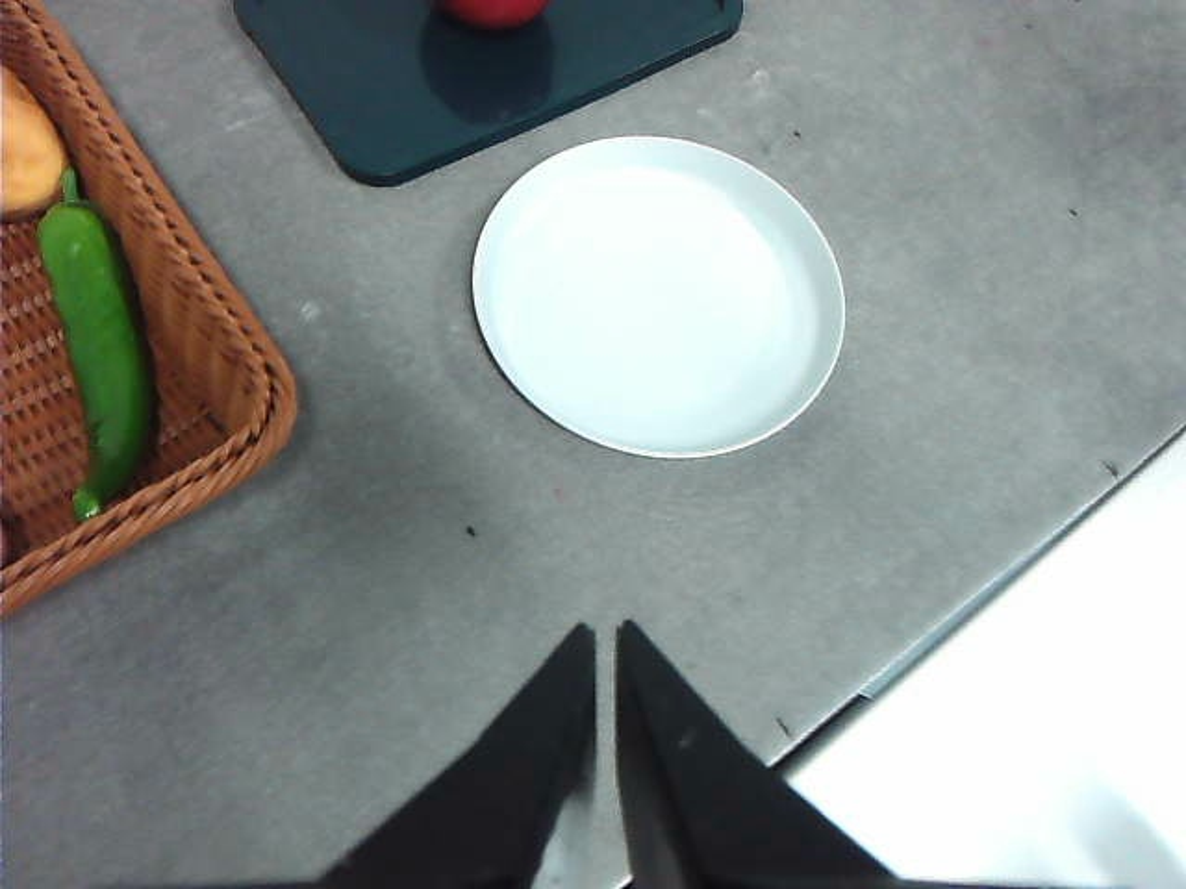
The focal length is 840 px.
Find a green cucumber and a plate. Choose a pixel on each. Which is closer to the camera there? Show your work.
Green cucumber: pixel (102, 343), depth ≈ 35.1 cm
Plate: pixel (656, 293), depth ≈ 43.2 cm
Depths: 35.1 < 43.2
Answer: green cucumber
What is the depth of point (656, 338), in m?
0.422
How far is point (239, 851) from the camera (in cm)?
31.7
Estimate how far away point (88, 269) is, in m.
0.357
